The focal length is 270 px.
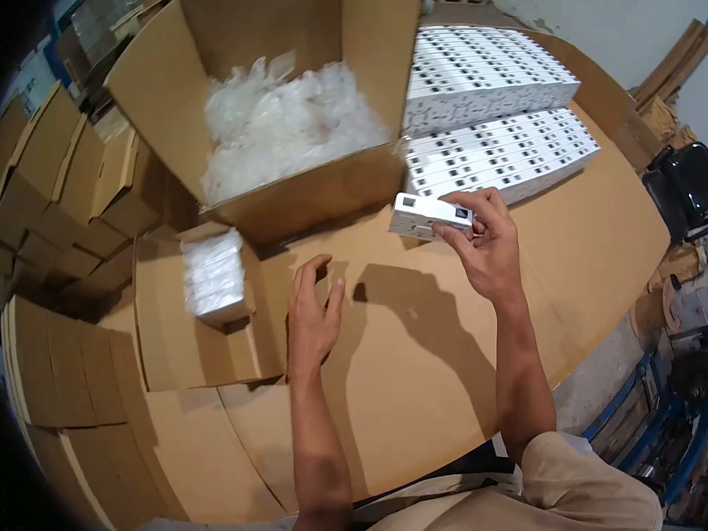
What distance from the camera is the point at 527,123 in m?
0.43

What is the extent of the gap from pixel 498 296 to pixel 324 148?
0.31 m

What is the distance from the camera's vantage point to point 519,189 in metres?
0.42

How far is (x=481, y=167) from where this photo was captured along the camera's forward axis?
0.39 meters

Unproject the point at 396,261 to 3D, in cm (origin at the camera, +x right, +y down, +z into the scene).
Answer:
(7.5, -0.7, 47.3)

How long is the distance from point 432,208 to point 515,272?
0.11m

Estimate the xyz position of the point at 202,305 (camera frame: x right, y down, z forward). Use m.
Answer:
(-0.207, 0.057, 0.325)

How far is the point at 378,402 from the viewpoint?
0.36 meters

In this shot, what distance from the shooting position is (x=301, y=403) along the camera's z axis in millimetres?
308

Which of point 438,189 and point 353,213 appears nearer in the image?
point 438,189

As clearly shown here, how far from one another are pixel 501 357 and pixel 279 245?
0.38 meters

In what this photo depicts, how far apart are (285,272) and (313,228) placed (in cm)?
8.9

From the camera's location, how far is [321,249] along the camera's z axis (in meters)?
0.45

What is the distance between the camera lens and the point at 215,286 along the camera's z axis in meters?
0.33

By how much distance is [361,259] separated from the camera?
1.479 feet

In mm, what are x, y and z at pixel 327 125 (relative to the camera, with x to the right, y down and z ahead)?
(-56, -260, 462)

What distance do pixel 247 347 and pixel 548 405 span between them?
1.490ft

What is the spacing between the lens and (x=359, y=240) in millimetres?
461

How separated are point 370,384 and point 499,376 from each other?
0.600 feet
